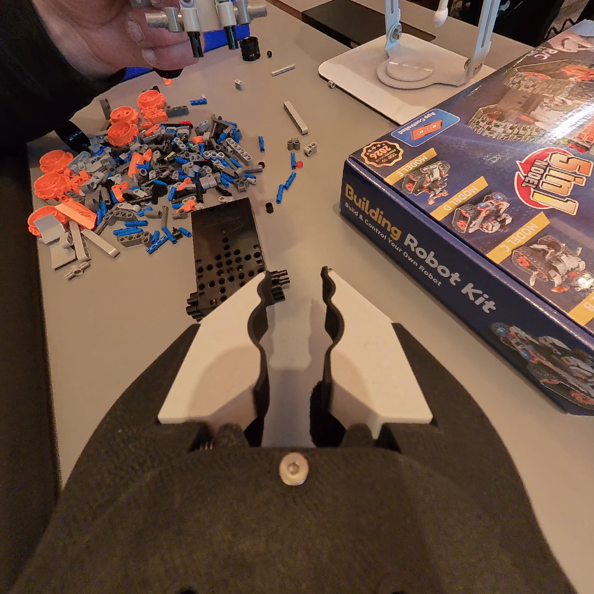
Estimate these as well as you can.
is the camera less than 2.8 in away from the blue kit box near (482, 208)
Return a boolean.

False

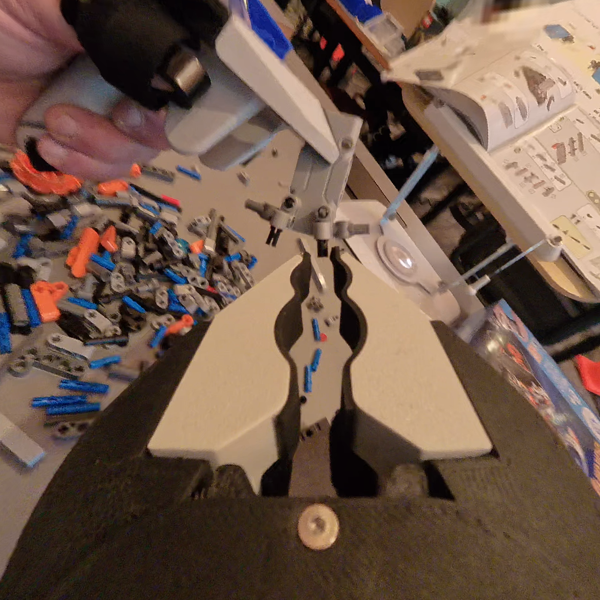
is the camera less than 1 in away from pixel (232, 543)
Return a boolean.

False

